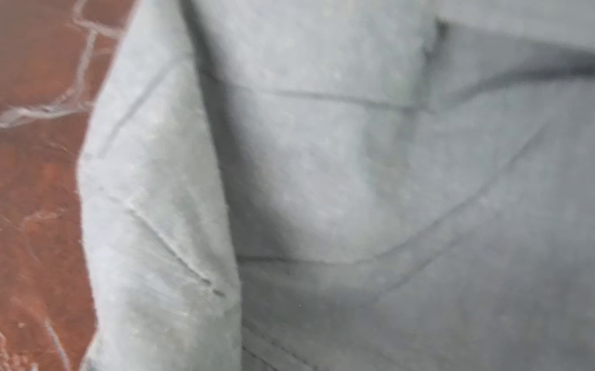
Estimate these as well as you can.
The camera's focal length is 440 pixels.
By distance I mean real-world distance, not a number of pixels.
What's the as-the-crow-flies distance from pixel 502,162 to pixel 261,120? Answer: Around 5.1cm.
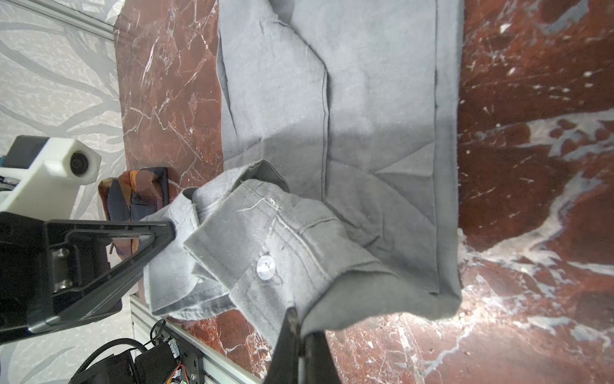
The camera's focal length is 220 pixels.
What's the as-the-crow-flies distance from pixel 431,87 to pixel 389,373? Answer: Around 21.1cm.
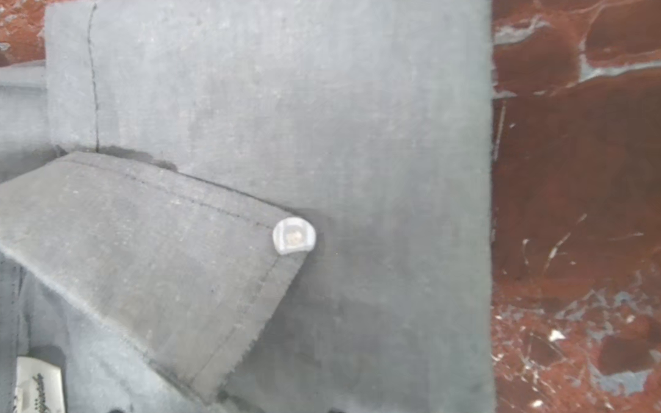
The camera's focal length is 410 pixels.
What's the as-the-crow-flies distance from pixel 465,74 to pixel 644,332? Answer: Around 12.0cm.
